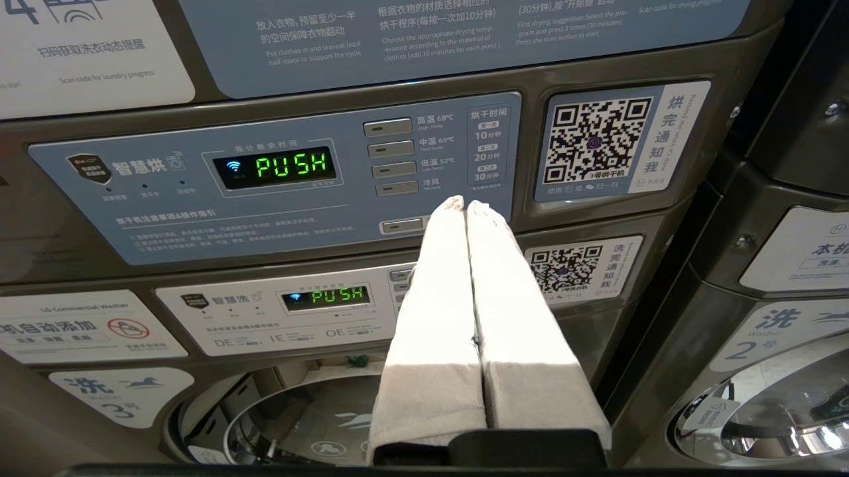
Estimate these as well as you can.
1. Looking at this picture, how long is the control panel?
278mm end to end.
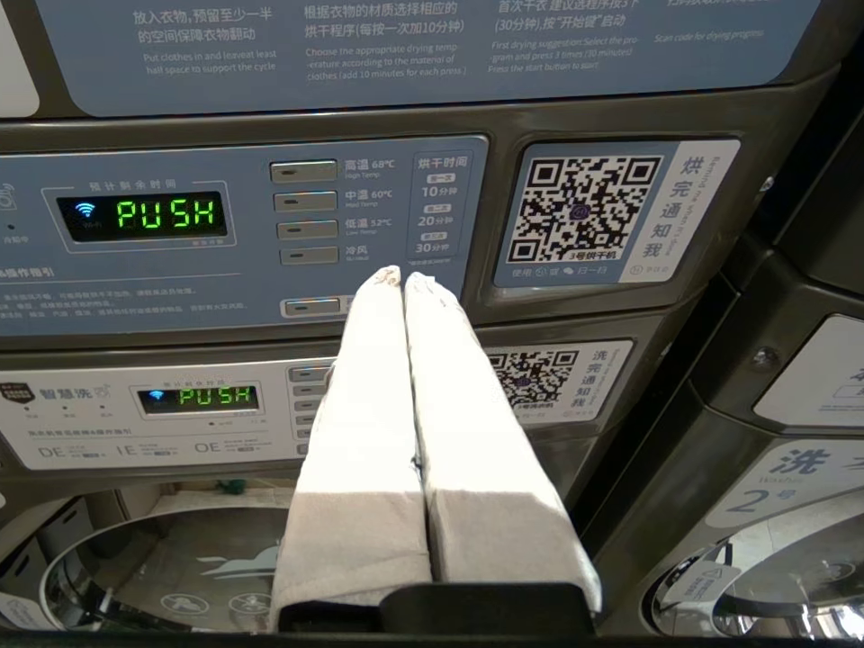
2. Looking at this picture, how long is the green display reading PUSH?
69mm end to end.
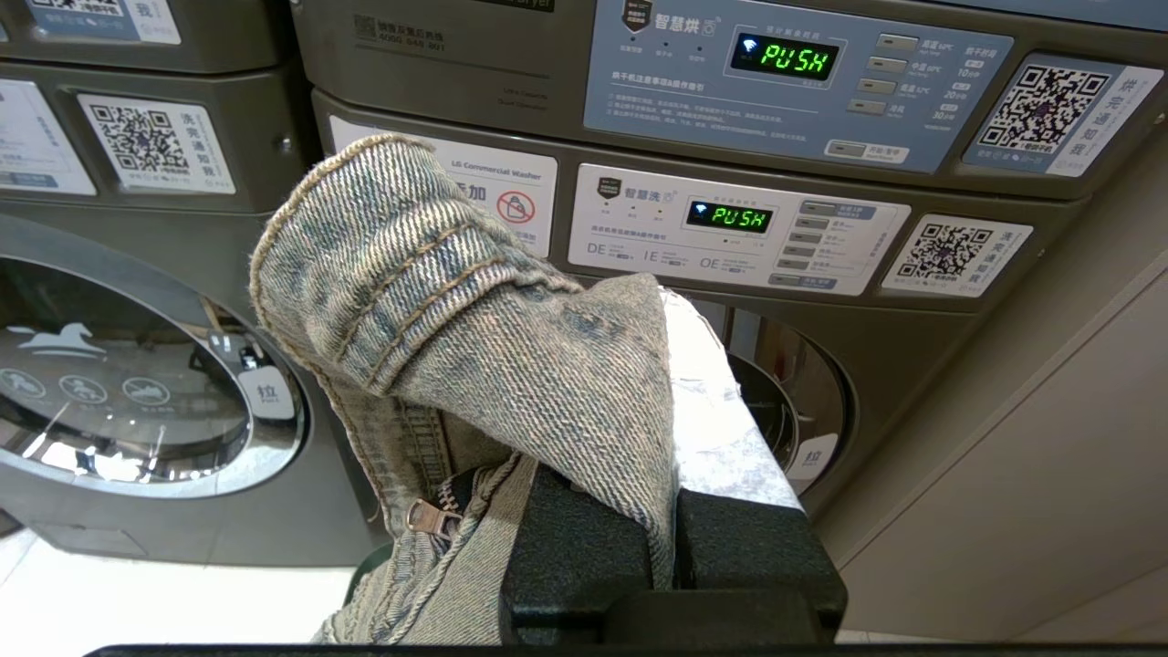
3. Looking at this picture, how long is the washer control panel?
282mm end to end.
